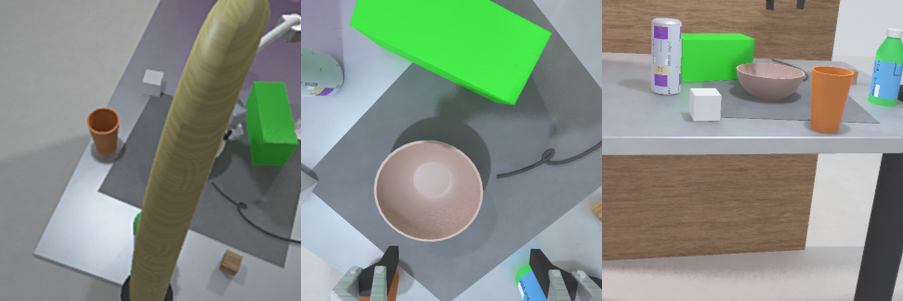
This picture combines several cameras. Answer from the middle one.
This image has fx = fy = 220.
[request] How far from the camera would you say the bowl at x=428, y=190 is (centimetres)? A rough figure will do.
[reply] 32 centimetres
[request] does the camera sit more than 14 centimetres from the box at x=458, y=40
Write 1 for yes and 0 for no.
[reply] 1
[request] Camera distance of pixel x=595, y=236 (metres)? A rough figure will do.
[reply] 0.34 metres
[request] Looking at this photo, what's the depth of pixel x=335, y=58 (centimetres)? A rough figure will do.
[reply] 28 centimetres
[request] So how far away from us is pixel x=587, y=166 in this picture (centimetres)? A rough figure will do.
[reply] 31 centimetres
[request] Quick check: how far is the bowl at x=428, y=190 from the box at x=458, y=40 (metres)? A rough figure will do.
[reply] 0.20 metres
